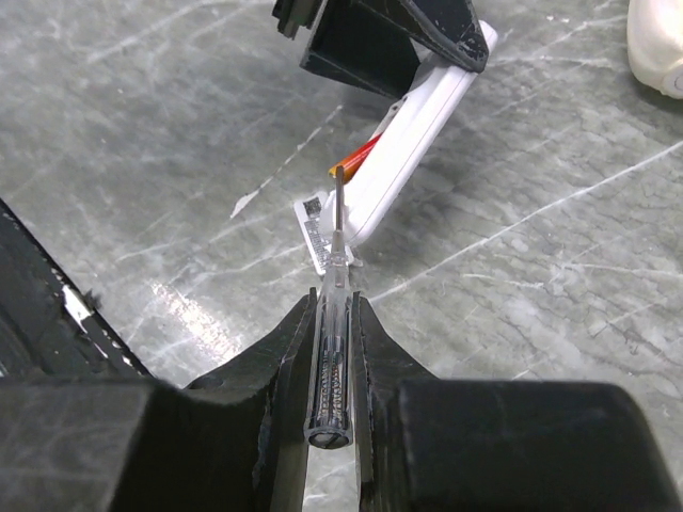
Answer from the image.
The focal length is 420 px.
viewer distance to pixel x=57, y=92: 33.1 cm
depth at pixel x=377, y=158: 19.1 cm
camera depth of pixel x=133, y=246: 28.0 cm
depth reading for pixel x=582, y=77: 28.0 cm
range to pixel x=122, y=232: 28.5 cm
greater camera distance (pixel x=307, y=358, pixel x=161, y=317): Pixel x=161, y=317
direct distance pixel x=377, y=158–pixel x=122, y=232: 19.5 cm
d(pixel x=161, y=317, pixel x=57, y=92): 21.6 cm
